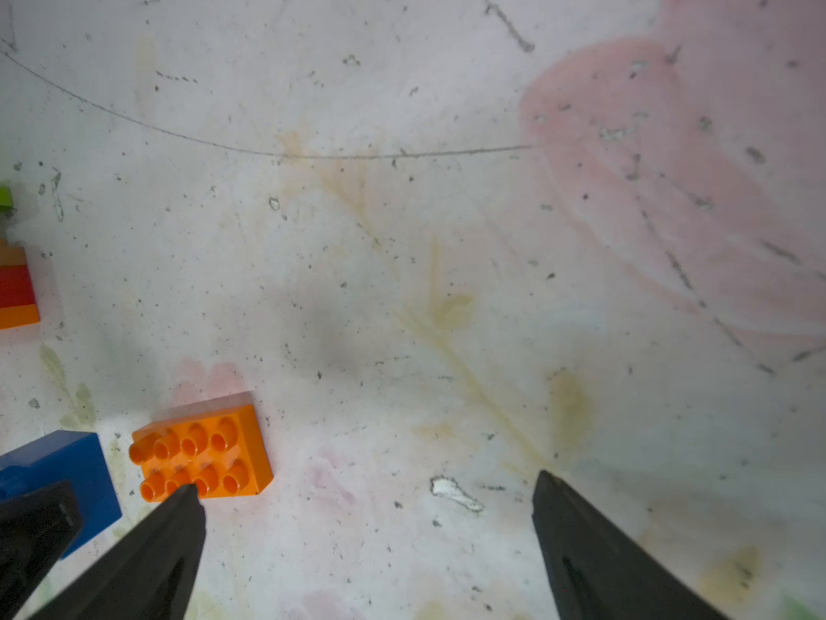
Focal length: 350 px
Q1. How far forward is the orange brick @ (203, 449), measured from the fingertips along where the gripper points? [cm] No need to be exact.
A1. 4 centimetres

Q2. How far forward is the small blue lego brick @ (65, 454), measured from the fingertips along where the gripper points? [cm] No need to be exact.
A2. 2 centimetres

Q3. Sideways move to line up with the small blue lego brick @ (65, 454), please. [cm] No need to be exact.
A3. Left by 10 centimetres

